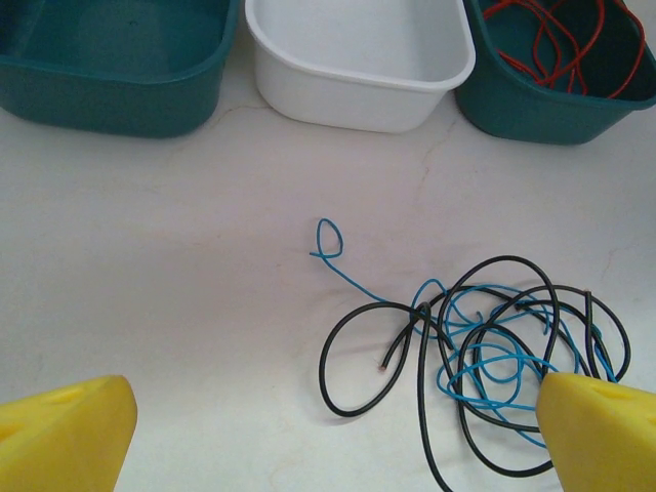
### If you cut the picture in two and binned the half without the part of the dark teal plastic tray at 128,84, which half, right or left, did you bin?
right

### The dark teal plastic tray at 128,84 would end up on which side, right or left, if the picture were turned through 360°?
left

